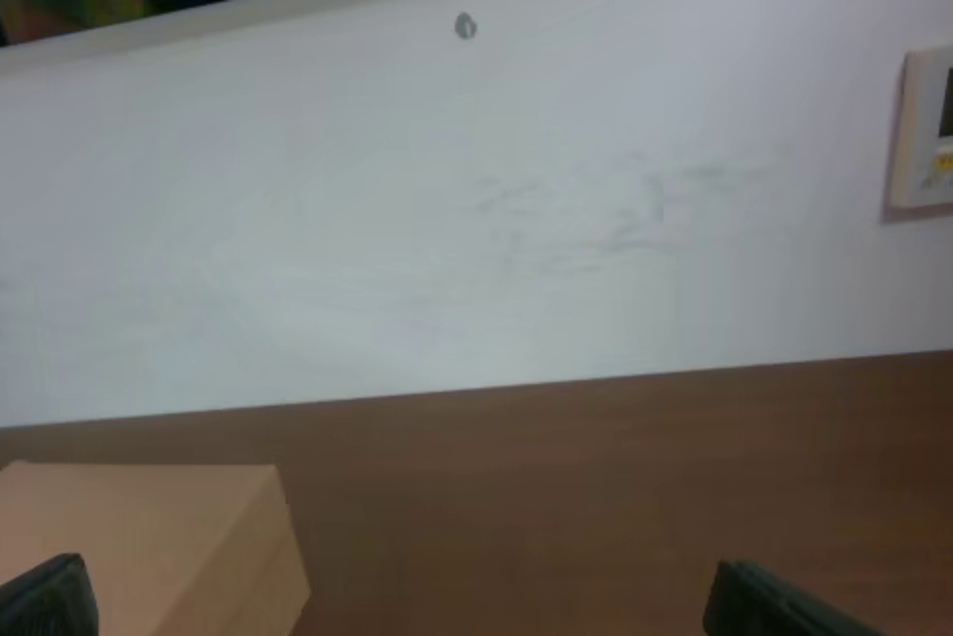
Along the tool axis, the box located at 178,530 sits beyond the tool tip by 19 centimeters.
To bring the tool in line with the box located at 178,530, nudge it left.
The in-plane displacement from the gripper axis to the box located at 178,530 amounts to 12 centimeters to the left and 15 centimeters down.
